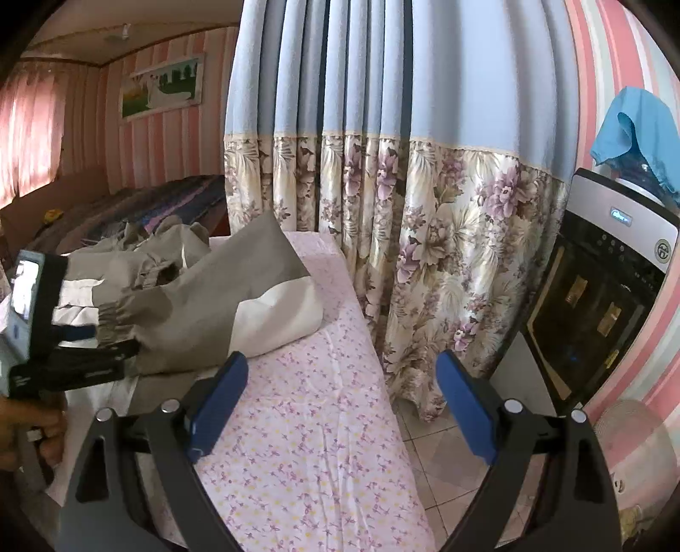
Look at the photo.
Measure the straight-line distance from the point at (204, 297) to the floral bedsheet at (306, 446). Measure in inches.
=> 7.1
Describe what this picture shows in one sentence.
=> A gripper's open jaws are in front of a table or bed covered with a pink floral sheet, with grey-brown fabric lying on it and a long curtain hanging behind.
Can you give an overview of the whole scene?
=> This is a room with pink striped walls, a tiled floor and a blue curtain with a floral lower half. Grey-brown fabric with pale patches lies on a pink floral sheet, and a hand holds another handheld device at the left. A bed and a framed picture are in the background, and a dark-fronted appliance with a blue cloth on top stands at the right.
How far does the camera sit from the point at (204, 297) in inches?
=> 9.9
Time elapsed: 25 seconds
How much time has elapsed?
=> 25 seconds have elapsed.
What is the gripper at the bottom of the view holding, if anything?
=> The gripper is open and isn't holding anything.
which one is more distant point (360, 120) or the floral bedsheet at (306, 446)
=> point (360, 120)
